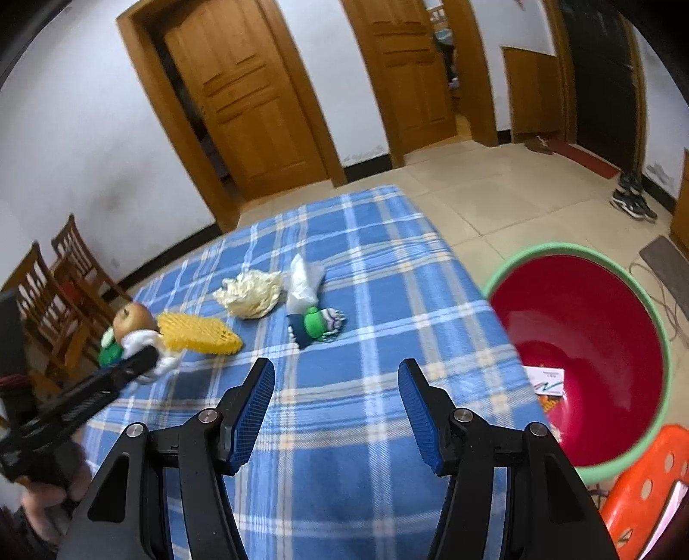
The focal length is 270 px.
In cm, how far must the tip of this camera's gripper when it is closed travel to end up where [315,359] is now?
9.2

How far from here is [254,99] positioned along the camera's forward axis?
147.0 centimetres

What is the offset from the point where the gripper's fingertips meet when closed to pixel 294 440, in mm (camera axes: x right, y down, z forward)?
(-34, 70, 43)

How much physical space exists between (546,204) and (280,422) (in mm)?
1551

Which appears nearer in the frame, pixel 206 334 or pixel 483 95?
pixel 206 334

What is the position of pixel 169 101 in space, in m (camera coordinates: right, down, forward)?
(-1.120, -1.279, 1.136)

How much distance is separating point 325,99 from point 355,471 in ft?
5.887

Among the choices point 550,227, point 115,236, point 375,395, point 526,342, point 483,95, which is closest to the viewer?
point 375,395

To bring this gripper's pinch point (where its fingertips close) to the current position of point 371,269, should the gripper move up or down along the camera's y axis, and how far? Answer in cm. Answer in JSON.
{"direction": "up", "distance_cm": 6.3}

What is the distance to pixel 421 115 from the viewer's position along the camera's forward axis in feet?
5.785

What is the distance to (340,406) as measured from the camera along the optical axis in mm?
182

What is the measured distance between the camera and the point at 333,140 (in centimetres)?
154.9

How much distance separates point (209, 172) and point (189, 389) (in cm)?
189.1

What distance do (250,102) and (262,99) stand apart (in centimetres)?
9.5

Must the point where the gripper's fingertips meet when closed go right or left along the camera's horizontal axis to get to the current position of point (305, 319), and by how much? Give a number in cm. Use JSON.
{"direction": "left", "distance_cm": 2.9}

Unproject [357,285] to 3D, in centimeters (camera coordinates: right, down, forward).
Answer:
(1.8, -0.9, 26.1)

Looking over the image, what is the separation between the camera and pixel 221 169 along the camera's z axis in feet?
6.784

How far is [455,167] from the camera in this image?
5.076ft

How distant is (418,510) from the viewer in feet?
0.380

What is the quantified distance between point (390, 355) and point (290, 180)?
2.036 m

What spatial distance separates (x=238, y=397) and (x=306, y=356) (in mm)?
137

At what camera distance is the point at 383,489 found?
0.132 meters

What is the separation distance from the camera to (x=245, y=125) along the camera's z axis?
1.630 meters

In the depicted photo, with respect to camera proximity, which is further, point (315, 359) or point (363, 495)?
point (315, 359)

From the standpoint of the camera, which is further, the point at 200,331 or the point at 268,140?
the point at 268,140

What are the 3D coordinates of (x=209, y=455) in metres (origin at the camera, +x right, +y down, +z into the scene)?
(-0.035, 0.044, 0.057)

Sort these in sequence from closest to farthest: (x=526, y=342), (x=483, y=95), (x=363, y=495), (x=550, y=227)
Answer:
1. (x=363, y=495)
2. (x=526, y=342)
3. (x=550, y=227)
4. (x=483, y=95)
